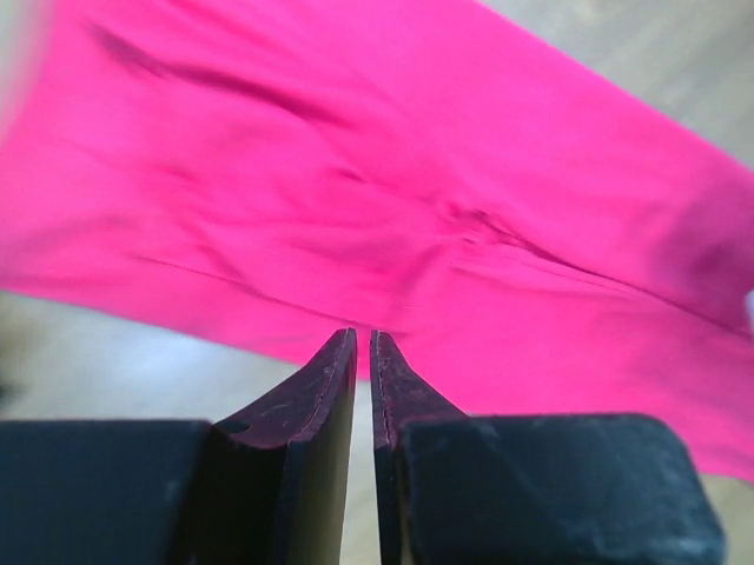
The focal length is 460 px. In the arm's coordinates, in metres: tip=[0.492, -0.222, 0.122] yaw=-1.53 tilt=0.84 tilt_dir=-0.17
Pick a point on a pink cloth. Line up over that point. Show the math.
Pink cloth: at (260, 177)
Where the gripper would land: (328, 306)
Error right in the picture ≈ -0.033 m
Error up in the picture ≈ 0.068 m
Picture right, in the arm's axes = (cos(yaw), sin(yaw)) = (cos(-1.53), sin(-1.53)) = (0.041, -0.999)
Picture up, in the arm's axes = (-sin(yaw), cos(yaw)) = (0.999, 0.041)
Move = error right · picture right + error up · picture up = -0.033 · (0.041, -0.999) + 0.068 · (0.999, 0.041) = (0.067, 0.036) m
Target = tip + move = (0.492, -0.222) + (0.067, 0.036) = (0.559, -0.186) m
Length of the move = √(0.067² + 0.036²) = 0.076 m
Lined up before the move (within 0.02 m)? 0.076 ≥ 0.02, so no
